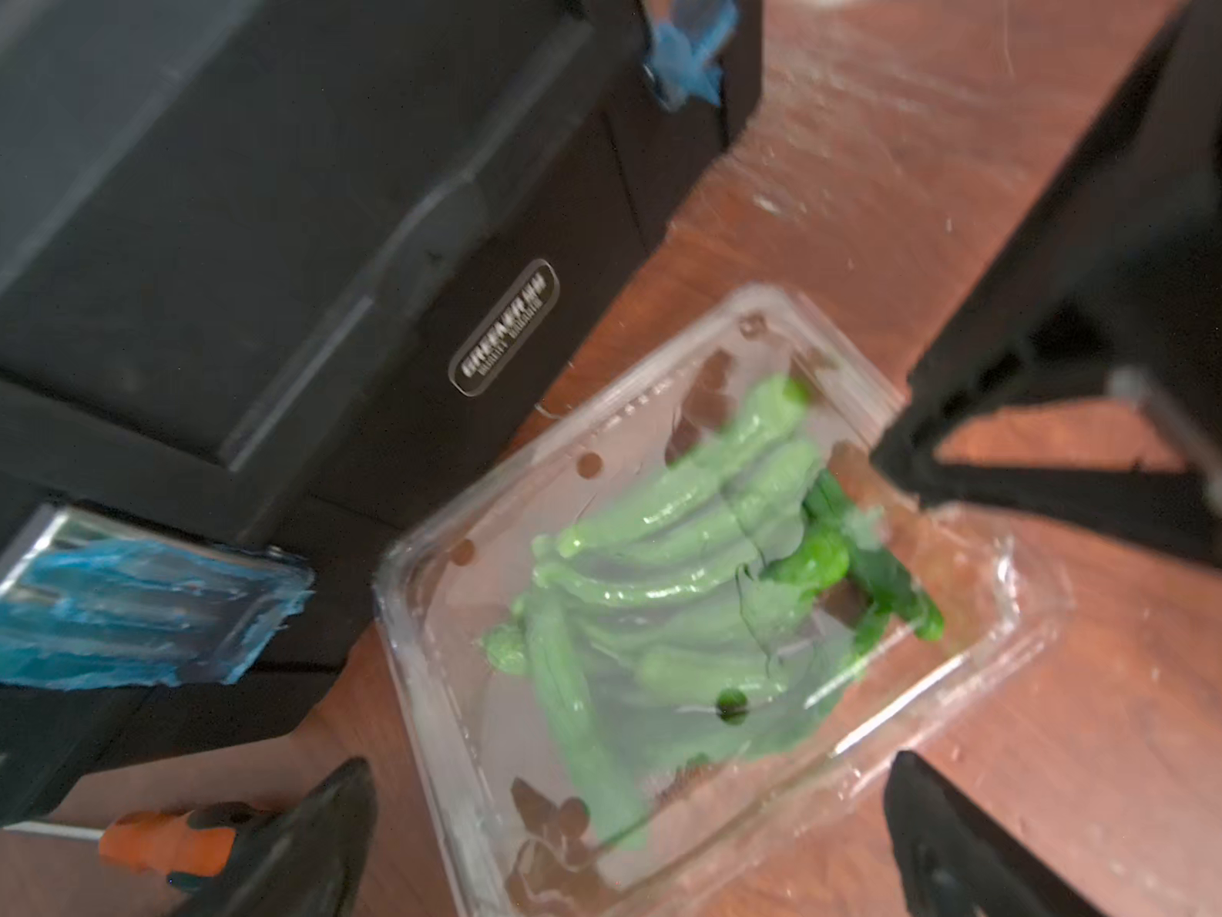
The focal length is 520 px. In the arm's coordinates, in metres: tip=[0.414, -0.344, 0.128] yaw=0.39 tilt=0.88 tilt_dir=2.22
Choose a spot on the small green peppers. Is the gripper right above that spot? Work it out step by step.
Small green peppers: pixel (666, 559)
Going straight down, the gripper lands at: (724, 730)
Offset right in the picture ~ -0.019 m
Offset up in the picture ~ 0.060 m
Picture right, in the arm's axes = (cos(yaw), sin(yaw)) = (cos(0.39), sin(0.39)) = (0.925, 0.380)
Picture up, in the arm's axes = (-sin(yaw), cos(yaw)) = (-0.380, 0.925)
Move = offset right * picture right + offset up * picture up = -0.019 * (0.925, 0.380) + 0.060 * (-0.380, 0.925) = (-0.040, 0.048) m
Goal = tip + move = (0.414, -0.344) + (-0.040, 0.048) = (0.374, -0.296) m
Distance to move = sqrt((-0.040)**2 + 0.048**2) = 0.062 m
Lined up (within 0.02 m)? 0.062 >= 0.02, so no
